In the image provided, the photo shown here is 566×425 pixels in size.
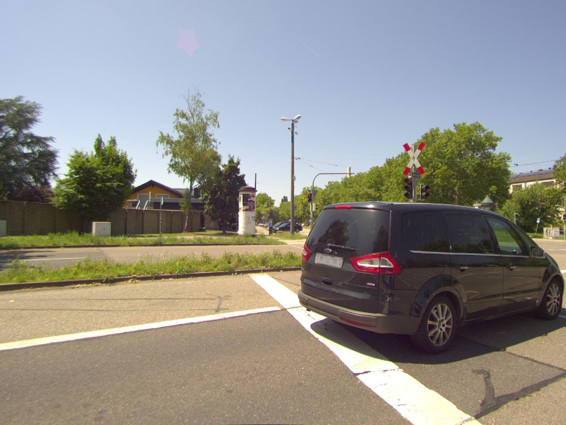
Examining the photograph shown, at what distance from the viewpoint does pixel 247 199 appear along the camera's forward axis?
29413 mm

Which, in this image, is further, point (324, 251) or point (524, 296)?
point (524, 296)

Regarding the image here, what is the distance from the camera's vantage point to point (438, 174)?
168 feet

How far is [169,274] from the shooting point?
815 cm

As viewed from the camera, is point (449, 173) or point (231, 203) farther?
point (449, 173)

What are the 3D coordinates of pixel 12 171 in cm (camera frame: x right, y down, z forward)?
(-3264, -479, 4064)

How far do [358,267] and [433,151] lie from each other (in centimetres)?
5394

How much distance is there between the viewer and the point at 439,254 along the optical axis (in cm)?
415

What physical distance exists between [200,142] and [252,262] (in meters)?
27.5

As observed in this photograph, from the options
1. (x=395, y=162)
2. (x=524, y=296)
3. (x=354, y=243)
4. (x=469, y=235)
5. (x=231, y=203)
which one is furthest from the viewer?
(x=395, y=162)

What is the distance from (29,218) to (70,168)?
4.42 meters

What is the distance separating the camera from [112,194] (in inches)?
1017

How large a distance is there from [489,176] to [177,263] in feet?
177

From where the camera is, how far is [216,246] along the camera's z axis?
1561 cm

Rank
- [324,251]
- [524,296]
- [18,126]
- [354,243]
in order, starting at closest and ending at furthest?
1. [354,243]
2. [324,251]
3. [524,296]
4. [18,126]

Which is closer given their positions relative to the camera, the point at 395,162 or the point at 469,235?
the point at 469,235

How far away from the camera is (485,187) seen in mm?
51765

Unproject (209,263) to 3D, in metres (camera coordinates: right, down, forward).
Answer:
(-1.95, 1.30, 9.14)

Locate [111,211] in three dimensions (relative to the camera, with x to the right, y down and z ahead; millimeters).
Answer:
(-14913, -37, 29699)

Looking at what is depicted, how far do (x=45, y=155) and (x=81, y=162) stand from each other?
2778cm

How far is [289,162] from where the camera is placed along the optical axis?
107 ft

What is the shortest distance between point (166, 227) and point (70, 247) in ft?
74.7

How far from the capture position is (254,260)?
9.82 m
